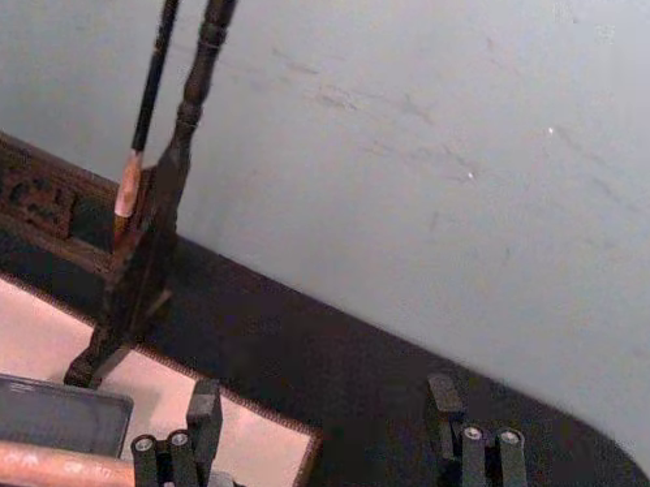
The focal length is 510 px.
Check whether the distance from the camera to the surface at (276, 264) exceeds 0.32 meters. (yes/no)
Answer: Yes
